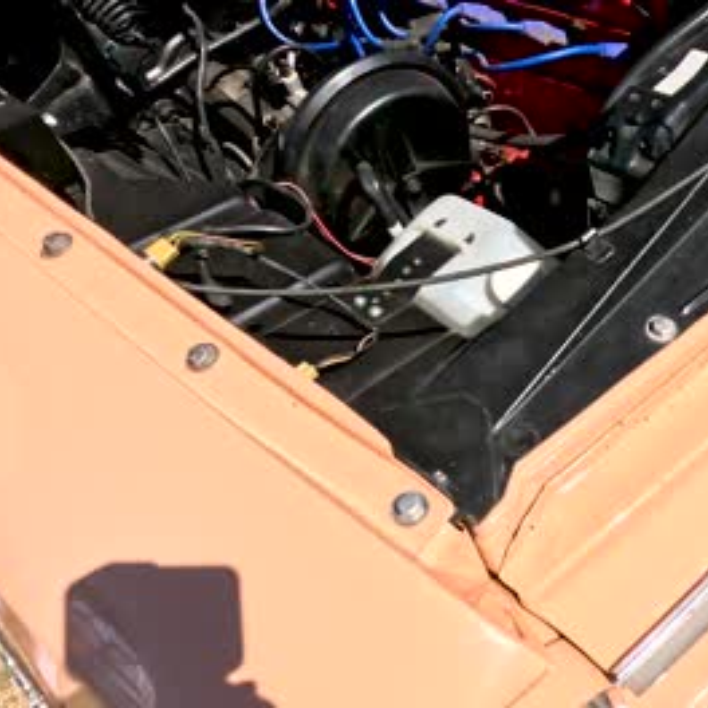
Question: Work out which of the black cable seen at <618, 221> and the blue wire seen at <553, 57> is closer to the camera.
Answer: The black cable

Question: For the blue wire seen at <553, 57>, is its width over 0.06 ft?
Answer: Nope

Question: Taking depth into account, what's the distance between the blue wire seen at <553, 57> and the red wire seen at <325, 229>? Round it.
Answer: Roughly 1 ft

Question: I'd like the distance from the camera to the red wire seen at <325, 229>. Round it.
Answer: Roughly 6 ft

